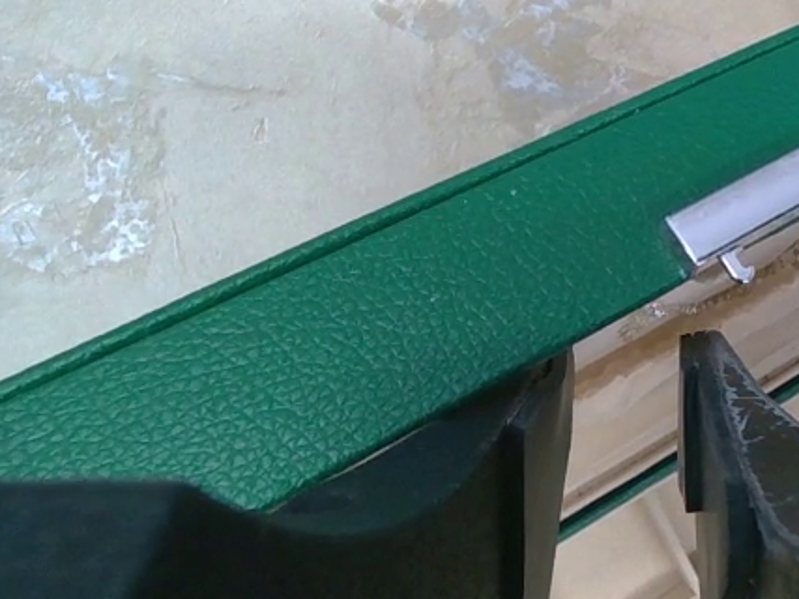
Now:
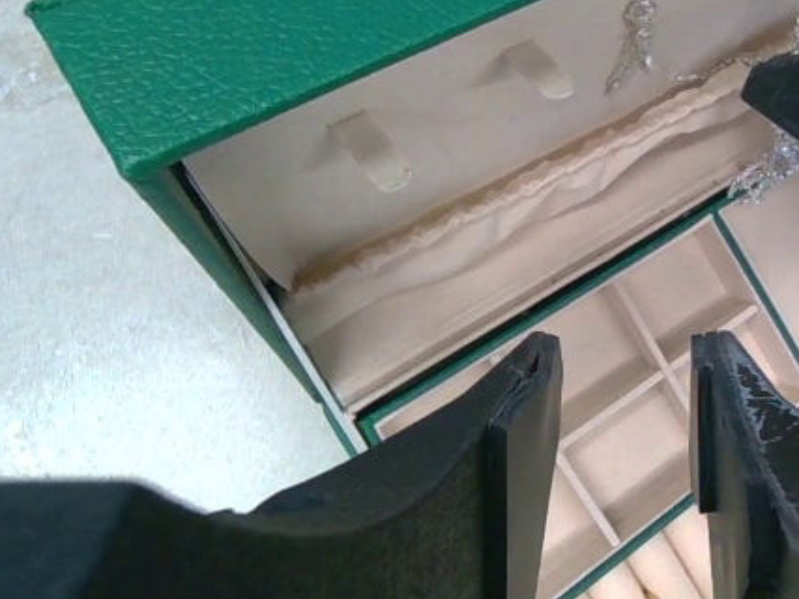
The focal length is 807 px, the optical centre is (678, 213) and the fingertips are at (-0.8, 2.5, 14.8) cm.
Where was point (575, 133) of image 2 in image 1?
[595, 356]
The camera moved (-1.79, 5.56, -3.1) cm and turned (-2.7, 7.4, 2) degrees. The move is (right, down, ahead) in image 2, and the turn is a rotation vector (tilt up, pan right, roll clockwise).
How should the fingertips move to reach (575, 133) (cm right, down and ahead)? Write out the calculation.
In image 1: (595, 356)
Lens distortion: small
With the camera's turn undone = (595, 356) rotated by (2.7, -7.4, -2) degrees = (493, 324)
Shift in y = 324 − 133 = 191 px
Pixels from centre = 324 − 213 = 111 px
Depth = (focal length × move down − pixels from centre × move ahead) ÷ shift = (807 × 5.56 − 111 × (-3.1)) ÷ 191 = (4486.92 − (-344.1)) ÷ 191 = 4831.02 ÷ 191 = 25.3 cm
Right of the camera = (x − centre x) × depth ÷ focal length = (575 − 678) × 25.3 ÷ 807 = -3.2 cm
Down from the camera = (y − centre y) × depth ÷ focal length = (133 − 213) × 25.3 ÷ 807 = -2.5 cm
Offset = (right, down, depth) − fingertips = (-3.2, -2.5, 25.3) − (-0.8, 2.5, 14.8) = (-2.4, -5.0, 10.5) cm
Between the fingers? no
